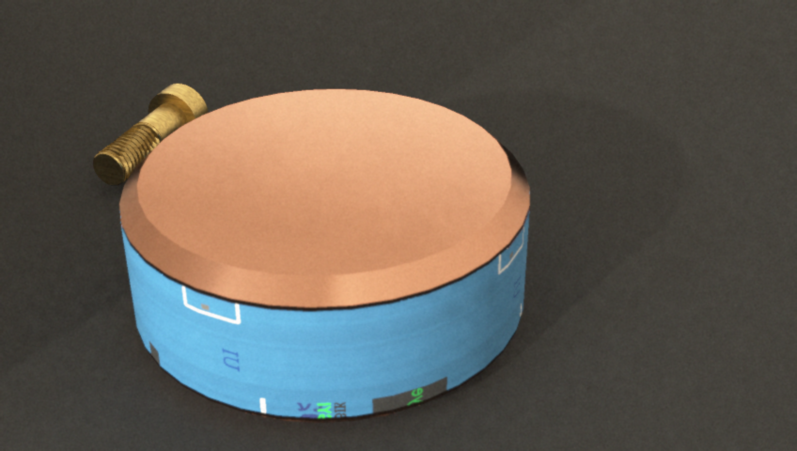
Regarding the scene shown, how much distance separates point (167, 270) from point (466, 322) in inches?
2.25

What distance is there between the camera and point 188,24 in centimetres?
39.6

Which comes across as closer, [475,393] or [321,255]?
[321,255]

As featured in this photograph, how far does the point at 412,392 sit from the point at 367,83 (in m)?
0.155

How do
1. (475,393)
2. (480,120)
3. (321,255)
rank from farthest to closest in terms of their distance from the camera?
1. (480,120)
2. (475,393)
3. (321,255)

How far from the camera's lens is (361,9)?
40.7 centimetres

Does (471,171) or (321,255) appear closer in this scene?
(321,255)

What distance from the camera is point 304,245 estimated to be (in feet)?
0.706

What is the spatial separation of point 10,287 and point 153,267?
0.064 meters

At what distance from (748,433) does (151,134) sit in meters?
0.169

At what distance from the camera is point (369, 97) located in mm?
268

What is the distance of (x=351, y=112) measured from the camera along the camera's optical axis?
262mm

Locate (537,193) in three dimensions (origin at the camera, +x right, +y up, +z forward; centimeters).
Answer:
(3.6, 0.8, 30.0)

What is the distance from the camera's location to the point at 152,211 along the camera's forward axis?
0.740ft

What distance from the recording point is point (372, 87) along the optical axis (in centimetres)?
35.3

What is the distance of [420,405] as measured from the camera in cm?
23.0

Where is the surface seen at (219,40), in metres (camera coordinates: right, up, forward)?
(-0.060, 0.061, 0.384)

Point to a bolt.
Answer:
[148,132]
